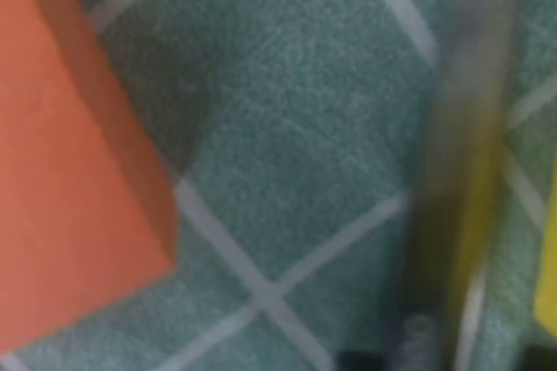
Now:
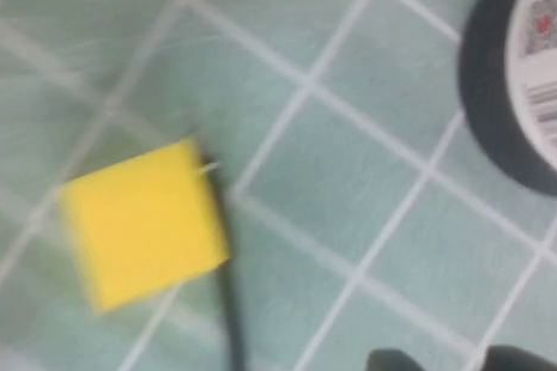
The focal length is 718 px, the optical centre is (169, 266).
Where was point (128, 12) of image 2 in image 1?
out of view
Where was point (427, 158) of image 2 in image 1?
out of view
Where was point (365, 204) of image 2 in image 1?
out of view
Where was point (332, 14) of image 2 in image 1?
out of view
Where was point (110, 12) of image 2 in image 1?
out of view
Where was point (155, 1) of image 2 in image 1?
out of view
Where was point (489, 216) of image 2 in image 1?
out of view
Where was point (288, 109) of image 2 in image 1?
out of view
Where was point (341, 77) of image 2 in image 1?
out of view
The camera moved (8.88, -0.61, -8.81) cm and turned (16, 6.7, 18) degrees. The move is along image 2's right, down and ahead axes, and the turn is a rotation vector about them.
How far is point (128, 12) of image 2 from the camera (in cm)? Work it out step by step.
Same point in image 1: out of view, so can't triangulate
Depth by eye: about 24.3 cm
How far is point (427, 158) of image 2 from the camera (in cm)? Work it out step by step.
Same point in image 1: out of view, so can't triangulate
Depth by eye: about 25.7 cm
